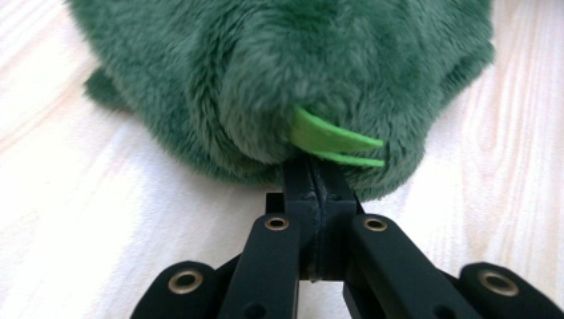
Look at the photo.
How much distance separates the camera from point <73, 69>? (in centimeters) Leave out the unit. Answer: 13.0
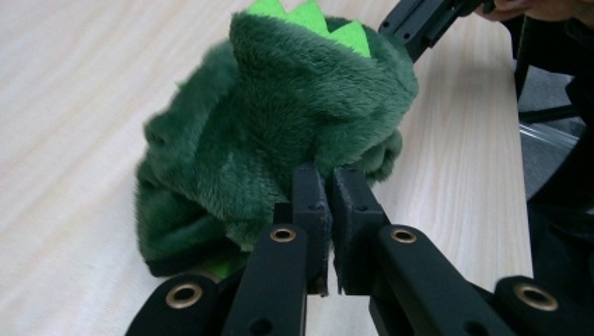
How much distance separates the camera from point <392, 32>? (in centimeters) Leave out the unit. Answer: 15.3
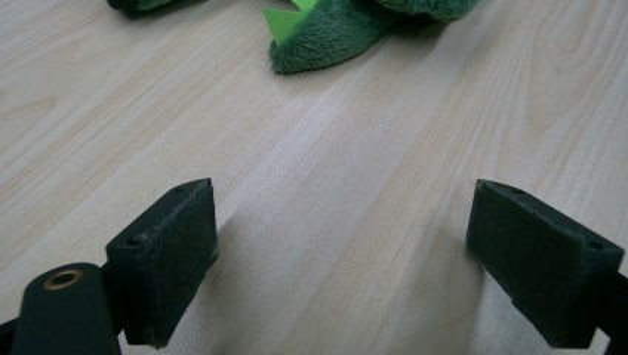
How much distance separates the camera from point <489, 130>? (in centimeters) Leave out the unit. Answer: 12.5
